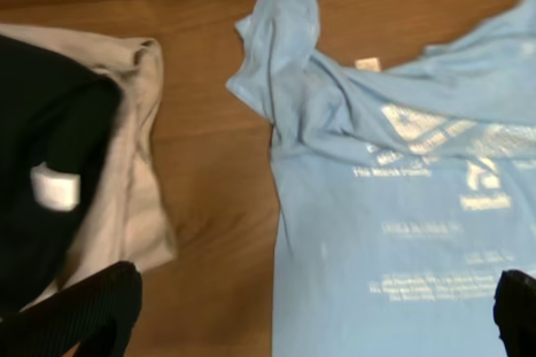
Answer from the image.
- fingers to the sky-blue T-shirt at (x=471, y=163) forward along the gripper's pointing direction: 30 cm
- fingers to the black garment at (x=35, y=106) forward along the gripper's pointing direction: 21 cm
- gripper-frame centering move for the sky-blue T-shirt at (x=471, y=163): 17 cm right, 13 cm down
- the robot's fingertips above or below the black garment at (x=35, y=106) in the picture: below
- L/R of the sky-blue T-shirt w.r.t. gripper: right
